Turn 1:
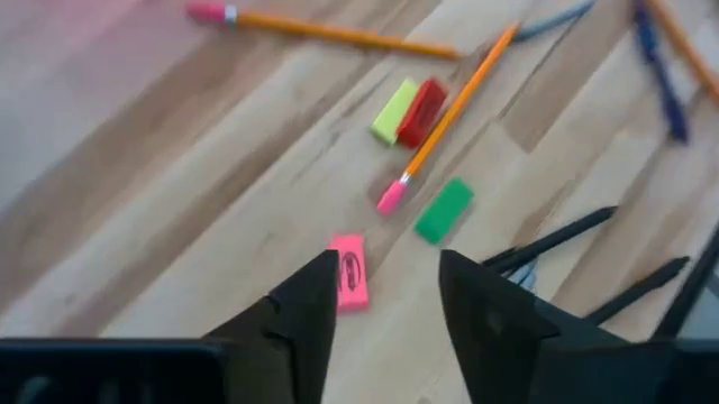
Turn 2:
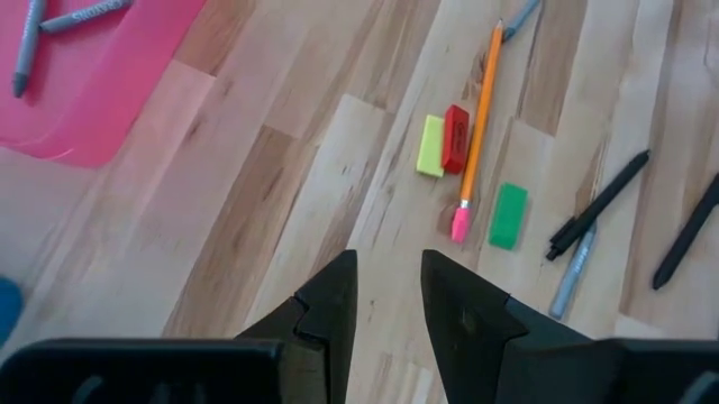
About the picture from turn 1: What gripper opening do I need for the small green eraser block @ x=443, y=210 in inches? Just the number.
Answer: 0.9
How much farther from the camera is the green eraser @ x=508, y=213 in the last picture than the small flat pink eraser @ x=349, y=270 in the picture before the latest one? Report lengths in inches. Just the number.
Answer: 1.5
